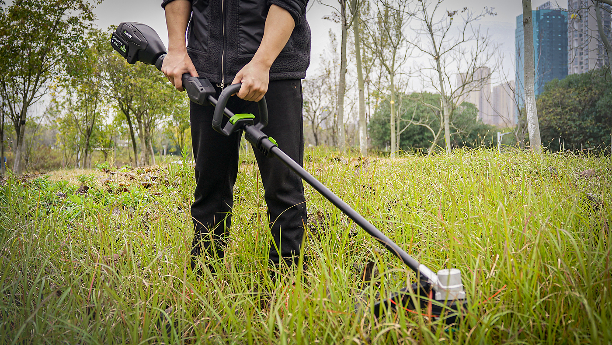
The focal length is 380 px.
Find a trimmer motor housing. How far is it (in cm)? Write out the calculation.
Position in the image: (137, 43)
Edges: (113, 32), (165, 53)
Apparent span = √((165 - 113)² + (53 - 32)²) = 56 px
True span ≈ 24.6 cm
Depth = focal length · true span / apparent span = 380 · 24.6 / 56 = 166.9 cm
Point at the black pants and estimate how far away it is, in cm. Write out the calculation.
Position in the image: (270, 170)
Edges: (211, 267), (272, 81)
Apparent span = √((272 - 211)² + (267 - 81)²) = 196 px
True span ≈ 83.7 cm
Depth = focal length · true span / apparent span = 380 · 83.7 / 196 = 162.3 cm
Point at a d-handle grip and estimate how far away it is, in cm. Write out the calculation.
Position in the image: (222, 108)
Edges: (215, 110), (267, 110)
Apparent span = 267 - 215 = 52 px
True span ≈ 18.6 cm
Depth = focal length · true span / apparent span = 380 · 18.6 / 52 = 135.9 cm
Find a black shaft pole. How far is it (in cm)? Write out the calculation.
Position in the image: (356, 217)
Edges: (272, 149), (436, 281)
Apparent span = √((436 - 272)² + (281 - 149)²) = 211 px
True span ≈ 66.9 cm
Depth = focal length · true span / apparent span = 380 · 66.9 / 211 = 120.5 cm
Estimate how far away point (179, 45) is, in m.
1.571
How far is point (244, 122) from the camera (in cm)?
139.5
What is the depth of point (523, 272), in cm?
119.5
